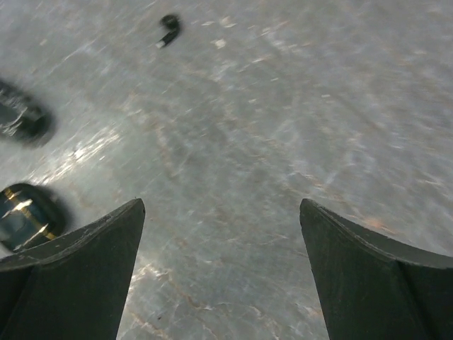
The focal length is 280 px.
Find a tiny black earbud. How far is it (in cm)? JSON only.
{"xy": [170, 21], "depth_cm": 25.9}
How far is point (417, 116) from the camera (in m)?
0.30
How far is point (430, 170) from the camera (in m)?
0.29
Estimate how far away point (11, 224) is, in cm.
19.5
